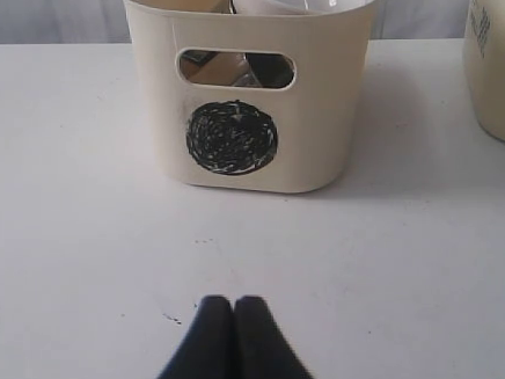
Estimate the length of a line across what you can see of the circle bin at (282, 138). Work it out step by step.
True size ≈ 15.4 cm
Edges: (137, 62), (363, 62)
Size in pixels = 363 − 137 = 226 px
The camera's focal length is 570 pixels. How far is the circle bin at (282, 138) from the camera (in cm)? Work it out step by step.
Depth = focal length × true size / size in pixels = 570 × 15.4 / 226 = 38.8 cm
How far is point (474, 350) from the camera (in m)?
0.314
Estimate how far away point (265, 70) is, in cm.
38.7
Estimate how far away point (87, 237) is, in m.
0.402
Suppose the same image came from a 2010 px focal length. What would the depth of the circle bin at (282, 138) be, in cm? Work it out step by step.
Depth = focal length × true size / size in pixels = 2010 × 15.4 / 226 = 137.0 cm
